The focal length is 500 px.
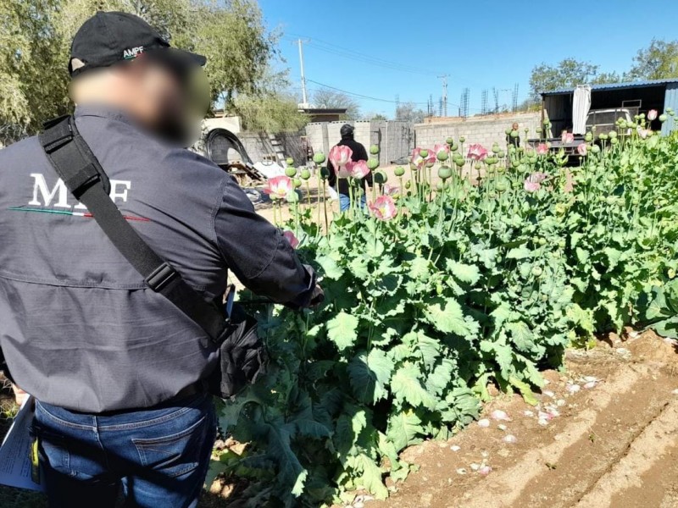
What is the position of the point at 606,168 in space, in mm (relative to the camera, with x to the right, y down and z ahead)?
(2796, -899, 5191)

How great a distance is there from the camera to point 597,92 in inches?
759

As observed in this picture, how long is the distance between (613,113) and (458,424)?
16670 millimetres

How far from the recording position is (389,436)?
270 centimetres

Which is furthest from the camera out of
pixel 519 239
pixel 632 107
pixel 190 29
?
pixel 632 107

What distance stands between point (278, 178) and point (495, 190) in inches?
62.3

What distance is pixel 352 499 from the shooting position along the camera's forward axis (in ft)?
8.09

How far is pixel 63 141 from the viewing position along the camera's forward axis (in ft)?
3.76

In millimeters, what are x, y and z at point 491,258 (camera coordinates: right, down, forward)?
(885, 27, 2889)

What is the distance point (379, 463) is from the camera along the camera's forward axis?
2.69 m

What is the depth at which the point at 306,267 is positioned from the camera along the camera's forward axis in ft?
4.91

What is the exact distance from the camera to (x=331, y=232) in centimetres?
244

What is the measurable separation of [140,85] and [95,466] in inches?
40.0

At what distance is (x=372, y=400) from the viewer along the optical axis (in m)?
2.40

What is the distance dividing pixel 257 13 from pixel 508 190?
47.3 feet

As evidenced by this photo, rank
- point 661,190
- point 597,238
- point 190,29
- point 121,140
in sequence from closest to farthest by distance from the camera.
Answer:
1. point 121,140
2. point 597,238
3. point 661,190
4. point 190,29

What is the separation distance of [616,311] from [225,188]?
3.68 m

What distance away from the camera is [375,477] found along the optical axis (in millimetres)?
2461

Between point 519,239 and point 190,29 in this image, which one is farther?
point 190,29

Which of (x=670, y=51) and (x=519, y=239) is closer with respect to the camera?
(x=519, y=239)

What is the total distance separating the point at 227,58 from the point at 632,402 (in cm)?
1445

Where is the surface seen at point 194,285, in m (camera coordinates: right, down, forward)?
(-0.36, 0.08, 1.23)

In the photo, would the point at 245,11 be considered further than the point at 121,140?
Yes
